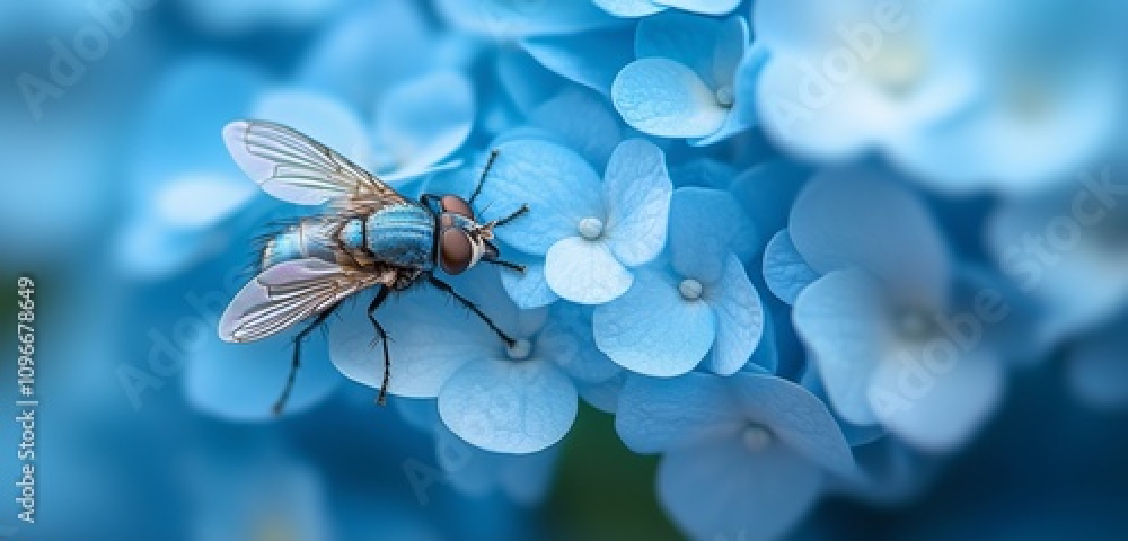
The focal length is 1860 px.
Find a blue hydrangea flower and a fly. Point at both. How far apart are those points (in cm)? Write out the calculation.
Blue hydrangea flower: pixel (887, 312), depth ≈ 7.2 cm
Fly: pixel (346, 242), depth ≈ 7.5 cm
Offset across the image ≈ 2.2 cm
Depth offset = 7.5 − 7.2 = 0.3 cm
Distance = √(offset across the image² + depth offset²) = √(2.2² + 0.3²) = 2.2 cm
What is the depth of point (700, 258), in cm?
7.3
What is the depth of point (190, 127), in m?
0.082
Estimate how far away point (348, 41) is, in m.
0.082
